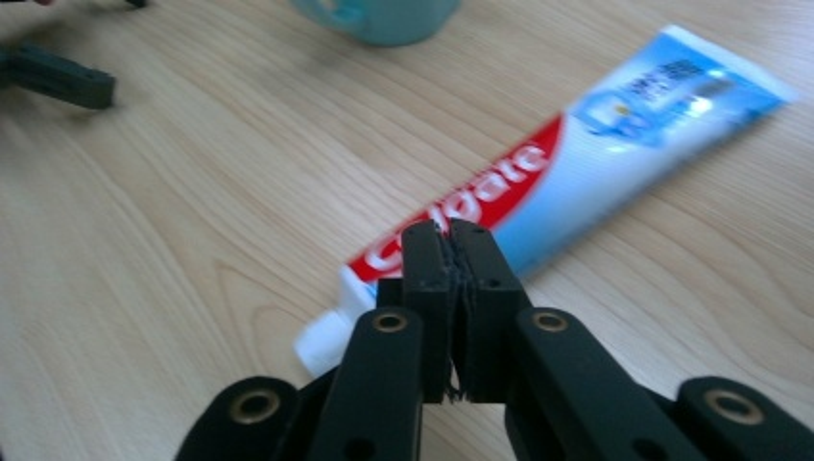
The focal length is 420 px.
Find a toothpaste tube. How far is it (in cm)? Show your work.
Position in the image: (682, 97)
Endpoints: (501, 158), (562, 249)
Span in pixels = √((562 − 501)² + (249 − 158)²) = 110 px
Actual span ≈ 3.8 cm
Distance = focal length × actual span / span in pixels = 420 × 3.8 / 110 = 14.5 cm
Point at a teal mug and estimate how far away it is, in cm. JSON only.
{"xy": [388, 24], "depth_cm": 21.0}
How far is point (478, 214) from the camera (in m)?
0.132
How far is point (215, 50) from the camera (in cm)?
24.9
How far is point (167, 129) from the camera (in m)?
0.223
